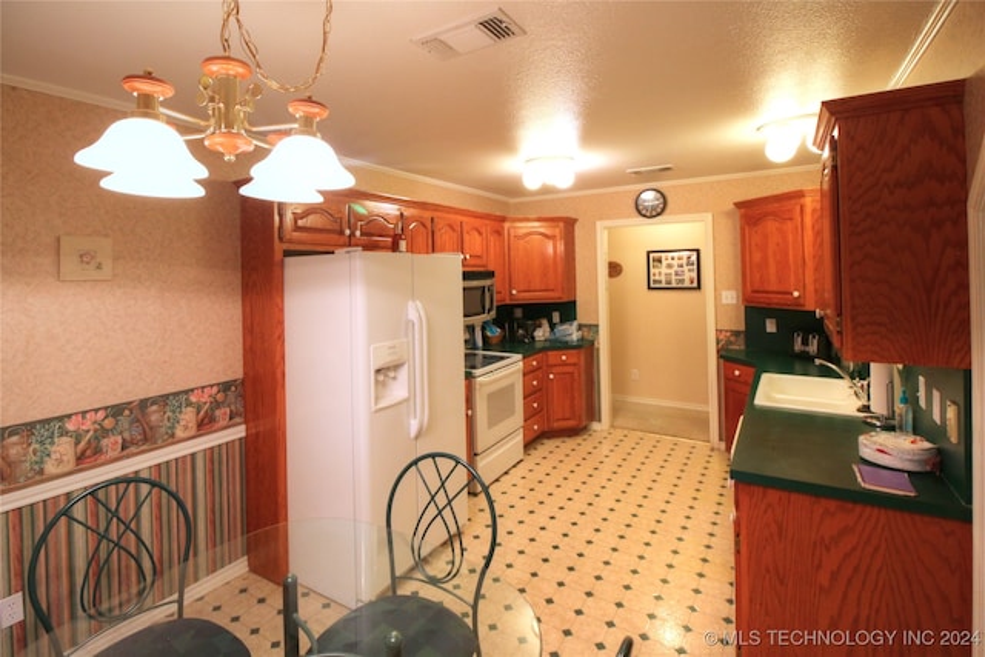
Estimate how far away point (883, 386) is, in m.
2.30
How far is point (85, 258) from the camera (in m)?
2.05
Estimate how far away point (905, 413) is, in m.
1.98
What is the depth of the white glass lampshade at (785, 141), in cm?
265.8
